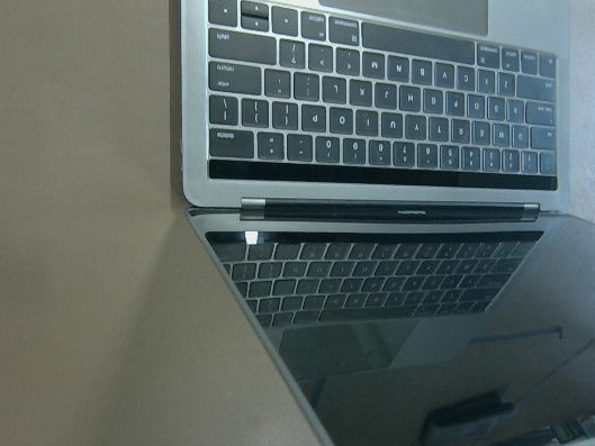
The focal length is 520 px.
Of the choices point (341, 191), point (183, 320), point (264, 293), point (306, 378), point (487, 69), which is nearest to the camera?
point (306, 378)

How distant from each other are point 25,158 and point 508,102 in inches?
12.72

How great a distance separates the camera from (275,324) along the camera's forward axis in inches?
7.25

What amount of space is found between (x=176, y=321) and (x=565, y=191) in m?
0.313

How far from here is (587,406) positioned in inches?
6.57

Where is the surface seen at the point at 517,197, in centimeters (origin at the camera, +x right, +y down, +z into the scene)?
(16.5, -1.9, 39.1)

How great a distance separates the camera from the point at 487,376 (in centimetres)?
17.4

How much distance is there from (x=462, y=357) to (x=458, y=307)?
1.69 inches

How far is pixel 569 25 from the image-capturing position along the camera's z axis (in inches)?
16.37

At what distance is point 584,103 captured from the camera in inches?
17.10

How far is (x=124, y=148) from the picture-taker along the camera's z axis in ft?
0.941

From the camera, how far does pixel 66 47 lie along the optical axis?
27.6 centimetres

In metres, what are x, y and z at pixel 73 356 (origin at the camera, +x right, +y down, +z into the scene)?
(-0.118, 0.071, 0.275)

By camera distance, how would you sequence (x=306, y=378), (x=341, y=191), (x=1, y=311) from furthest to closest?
(x=341, y=191) > (x=1, y=311) > (x=306, y=378)

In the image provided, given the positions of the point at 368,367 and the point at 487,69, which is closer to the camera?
the point at 368,367

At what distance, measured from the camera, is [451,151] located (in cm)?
36.6

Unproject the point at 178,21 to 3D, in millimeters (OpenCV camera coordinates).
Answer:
(-67, -114, 299)

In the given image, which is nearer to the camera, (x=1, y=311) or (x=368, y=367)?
(x=368, y=367)

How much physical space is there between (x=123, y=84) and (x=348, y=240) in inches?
5.86

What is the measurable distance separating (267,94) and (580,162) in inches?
11.05

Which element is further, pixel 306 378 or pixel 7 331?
pixel 7 331

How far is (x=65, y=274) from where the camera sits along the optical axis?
274 millimetres

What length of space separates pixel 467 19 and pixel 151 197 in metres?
0.253
